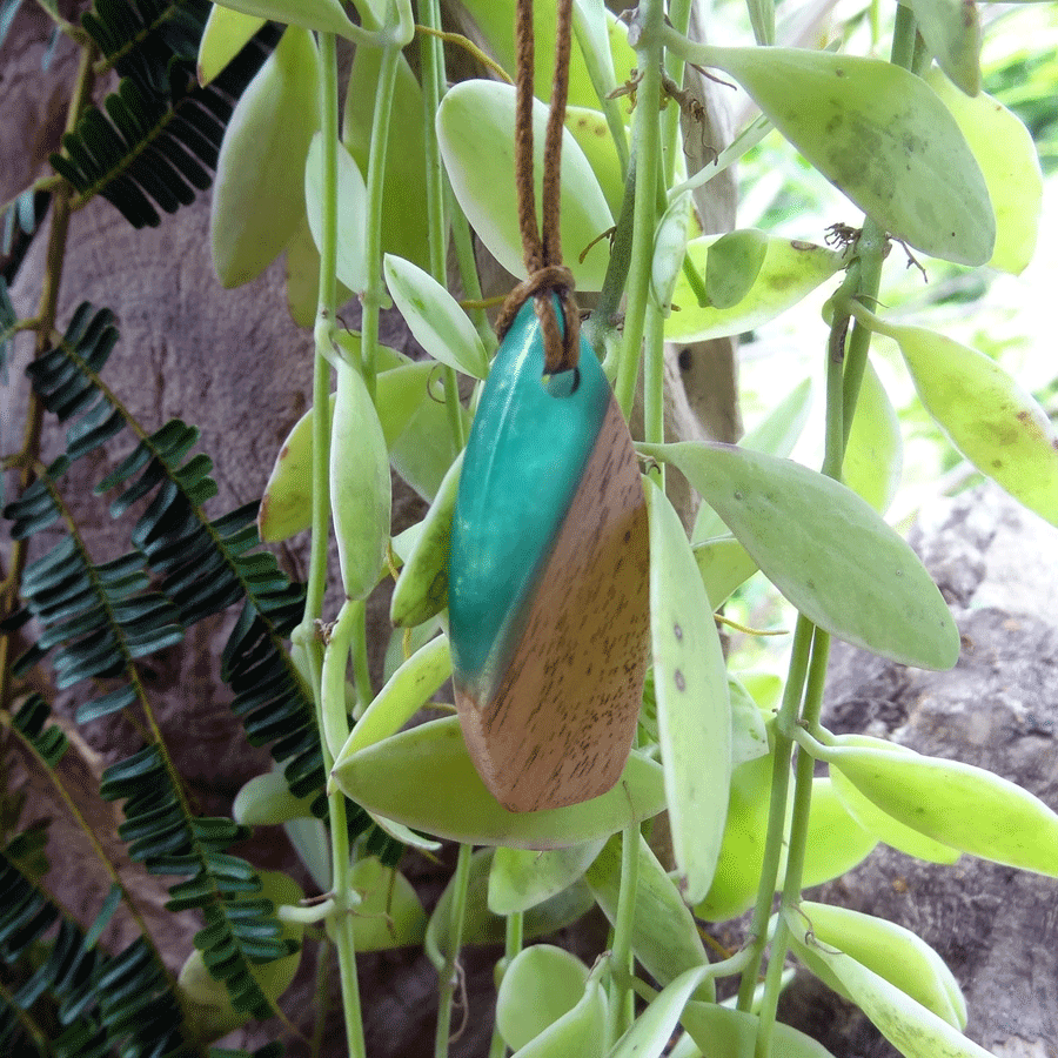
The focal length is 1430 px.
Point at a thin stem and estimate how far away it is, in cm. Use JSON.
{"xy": [777, 812], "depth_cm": 15.8}
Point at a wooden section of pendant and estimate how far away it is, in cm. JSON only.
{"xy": [575, 649], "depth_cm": 13.5}
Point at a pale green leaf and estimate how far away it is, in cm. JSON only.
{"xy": [687, 701], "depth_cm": 12.4}
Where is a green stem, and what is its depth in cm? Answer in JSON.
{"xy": [834, 457], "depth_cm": 15.5}
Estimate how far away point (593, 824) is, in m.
0.152
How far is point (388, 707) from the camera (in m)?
0.150
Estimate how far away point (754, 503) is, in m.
0.140
